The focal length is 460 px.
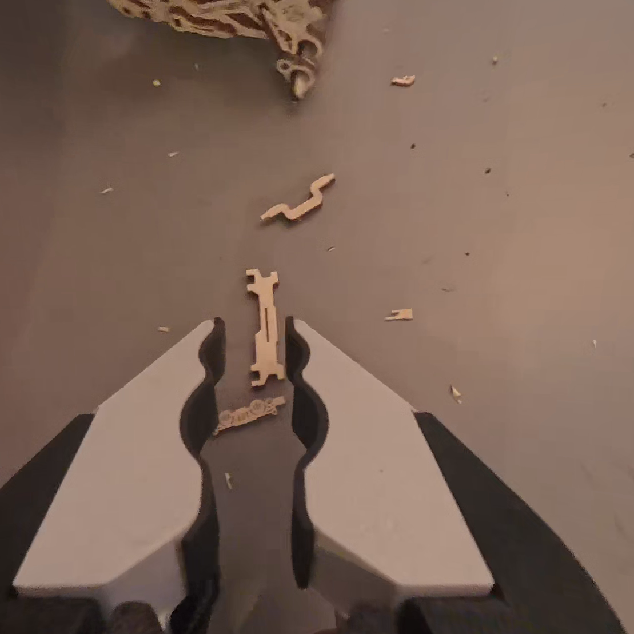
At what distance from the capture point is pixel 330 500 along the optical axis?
0.073 metres

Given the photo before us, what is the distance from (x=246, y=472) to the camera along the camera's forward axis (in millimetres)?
158

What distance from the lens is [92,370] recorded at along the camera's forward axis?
0.174m

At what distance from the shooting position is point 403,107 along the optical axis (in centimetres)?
20.3

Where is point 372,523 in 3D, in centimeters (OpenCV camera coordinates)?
(0.8, 3.3, 7.0)

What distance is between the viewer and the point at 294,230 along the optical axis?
0.619 ft

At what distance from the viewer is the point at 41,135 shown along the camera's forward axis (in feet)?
0.698

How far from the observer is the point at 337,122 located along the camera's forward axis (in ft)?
0.667

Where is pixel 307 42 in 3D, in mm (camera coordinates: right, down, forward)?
(-7, -112, 207)

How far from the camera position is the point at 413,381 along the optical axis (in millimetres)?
166

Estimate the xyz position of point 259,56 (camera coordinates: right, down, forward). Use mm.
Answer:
(-28, -113, 217)

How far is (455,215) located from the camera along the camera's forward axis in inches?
7.33
